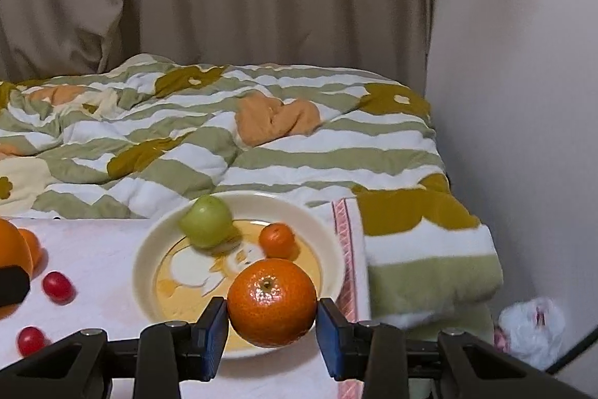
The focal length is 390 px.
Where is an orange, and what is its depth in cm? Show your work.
Location: (270, 299)
Edge pixels: (227, 303), (316, 303)
Size in pixels = 316 − 227 = 89 px
Real size ≈ 3.2 cm
Distance = focal length × real size / size in pixels = 390 × 3.2 / 89 = 14.0 cm
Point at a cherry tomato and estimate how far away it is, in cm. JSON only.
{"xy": [57, 288], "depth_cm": 34.8}
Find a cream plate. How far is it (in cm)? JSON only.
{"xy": [175, 278], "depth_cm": 37.3}
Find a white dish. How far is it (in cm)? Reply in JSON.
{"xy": [251, 206], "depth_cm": 42.4}
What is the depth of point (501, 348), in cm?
60.2
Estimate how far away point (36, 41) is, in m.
1.24
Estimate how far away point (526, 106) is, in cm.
66.3
